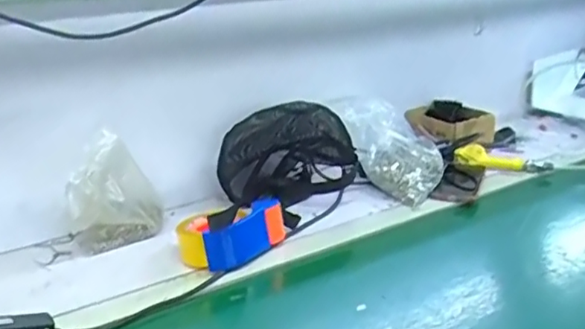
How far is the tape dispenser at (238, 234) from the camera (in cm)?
86.0
